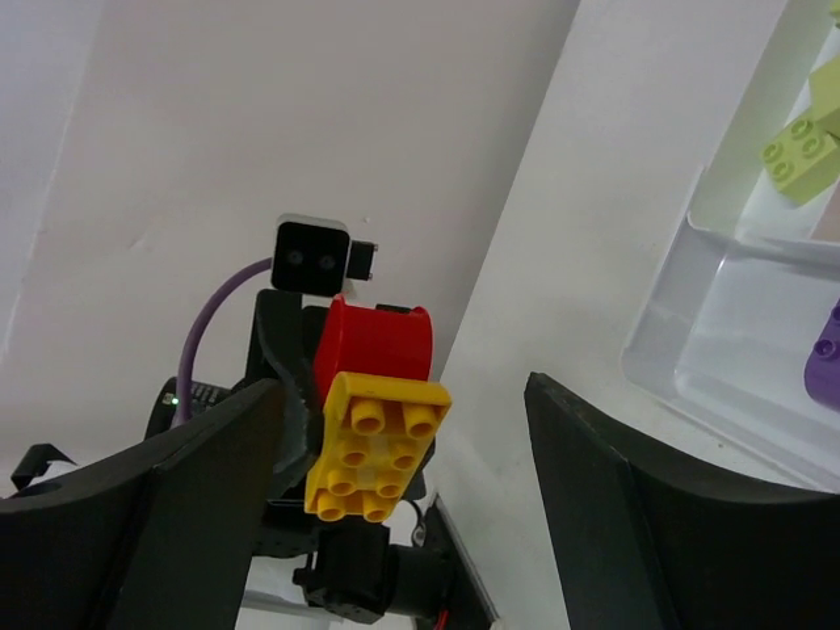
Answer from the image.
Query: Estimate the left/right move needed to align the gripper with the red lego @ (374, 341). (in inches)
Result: Left: 0.4 in.
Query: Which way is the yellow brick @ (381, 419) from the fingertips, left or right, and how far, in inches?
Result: Left: 0.3 in.
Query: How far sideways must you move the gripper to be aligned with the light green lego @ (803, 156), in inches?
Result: Right: 7.8 in.
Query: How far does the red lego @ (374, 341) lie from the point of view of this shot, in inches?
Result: 6.8 in.
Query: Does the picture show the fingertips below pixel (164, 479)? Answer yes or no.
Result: No.
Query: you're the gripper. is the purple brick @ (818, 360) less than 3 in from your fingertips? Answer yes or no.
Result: No.
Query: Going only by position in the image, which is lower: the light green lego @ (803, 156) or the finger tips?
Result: The finger tips.
